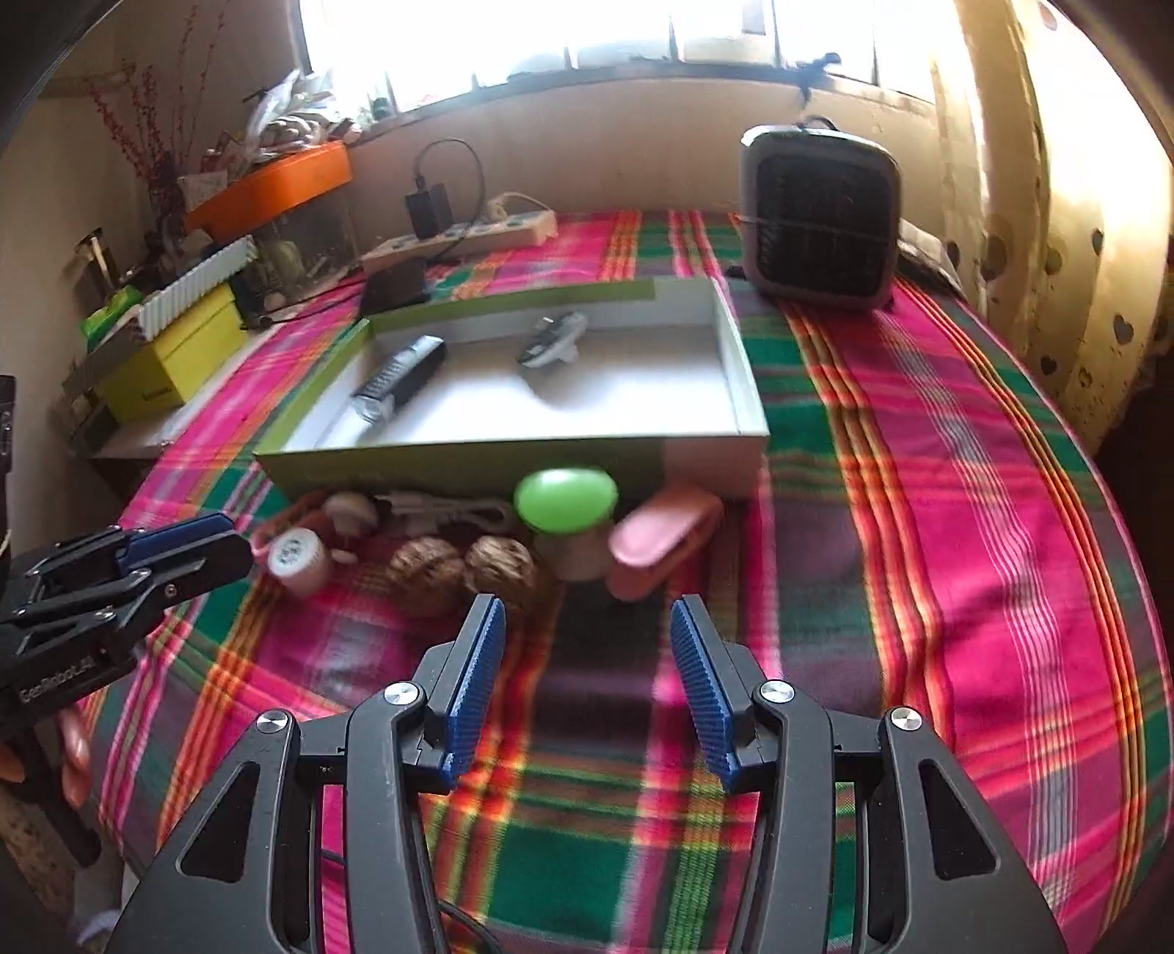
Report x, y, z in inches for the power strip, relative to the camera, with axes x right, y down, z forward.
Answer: (-2.4, -11.4, 17.1)
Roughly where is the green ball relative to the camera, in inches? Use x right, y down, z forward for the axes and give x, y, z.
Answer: (-0.3, 0.1, 6.0)
